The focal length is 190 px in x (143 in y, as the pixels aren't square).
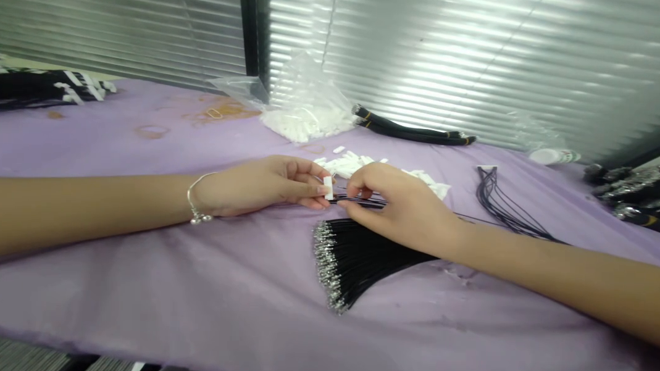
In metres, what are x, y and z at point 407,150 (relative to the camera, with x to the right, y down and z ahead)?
(0.167, -0.102, 0.432)

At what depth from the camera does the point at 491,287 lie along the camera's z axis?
173 mm

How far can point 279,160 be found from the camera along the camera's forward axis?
18.3cm

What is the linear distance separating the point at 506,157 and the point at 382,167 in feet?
1.609

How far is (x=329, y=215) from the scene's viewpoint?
0.692 ft

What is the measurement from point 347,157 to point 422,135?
28.7 cm

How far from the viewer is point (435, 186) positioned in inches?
11.62

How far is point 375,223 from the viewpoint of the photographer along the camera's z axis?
0.570 ft

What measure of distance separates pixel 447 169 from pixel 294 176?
308 mm

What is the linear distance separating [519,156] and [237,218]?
66.7cm

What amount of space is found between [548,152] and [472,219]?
1.403 ft

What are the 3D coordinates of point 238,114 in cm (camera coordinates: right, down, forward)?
(-20.2, -20.9, 42.4)

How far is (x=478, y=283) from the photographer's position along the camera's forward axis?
17.5 centimetres

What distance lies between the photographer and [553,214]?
295 mm

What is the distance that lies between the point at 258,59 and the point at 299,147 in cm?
36.1

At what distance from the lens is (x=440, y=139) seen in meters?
0.512

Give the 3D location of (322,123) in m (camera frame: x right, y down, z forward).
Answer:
(-0.017, -0.176, 0.419)

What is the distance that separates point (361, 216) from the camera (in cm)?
18.2
